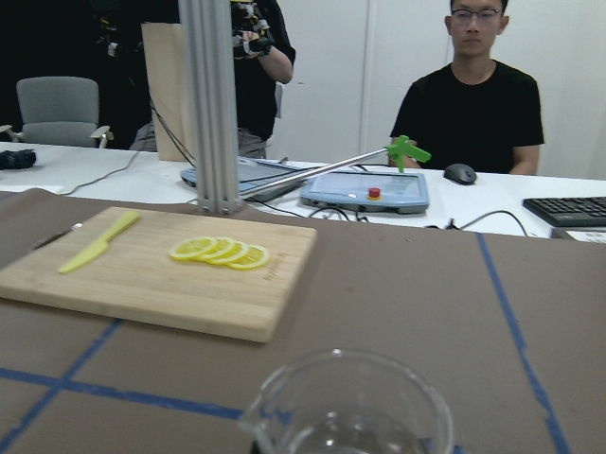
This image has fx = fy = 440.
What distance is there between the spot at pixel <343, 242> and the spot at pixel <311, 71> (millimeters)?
2025 mm.
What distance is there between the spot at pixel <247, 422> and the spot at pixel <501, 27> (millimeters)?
1531 mm.
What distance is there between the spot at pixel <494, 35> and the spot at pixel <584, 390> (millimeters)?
1357 mm.
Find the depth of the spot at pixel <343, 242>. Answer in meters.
0.62 m.
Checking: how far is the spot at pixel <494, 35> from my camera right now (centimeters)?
143 cm.
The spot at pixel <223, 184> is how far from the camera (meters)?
0.67 m.
